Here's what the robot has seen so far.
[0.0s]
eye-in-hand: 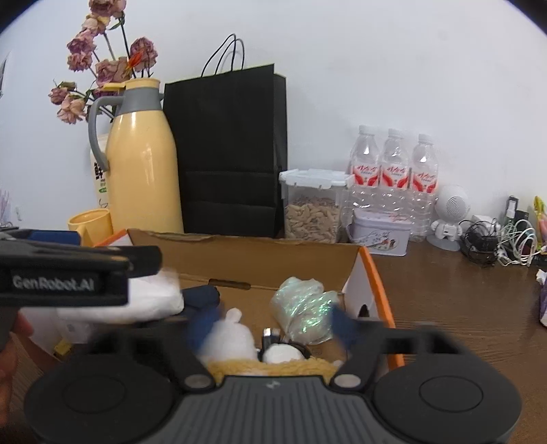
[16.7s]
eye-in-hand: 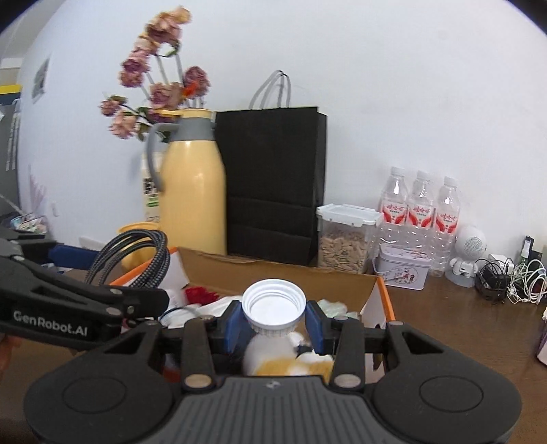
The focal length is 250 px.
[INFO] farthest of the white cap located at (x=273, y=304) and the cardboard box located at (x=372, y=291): cardboard box
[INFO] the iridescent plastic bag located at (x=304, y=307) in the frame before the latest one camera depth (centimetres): 22.0
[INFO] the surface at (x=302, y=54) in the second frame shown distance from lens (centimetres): 49.2
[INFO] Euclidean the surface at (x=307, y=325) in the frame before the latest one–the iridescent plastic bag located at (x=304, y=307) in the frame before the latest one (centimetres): 1.7
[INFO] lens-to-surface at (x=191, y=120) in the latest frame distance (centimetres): 41.0
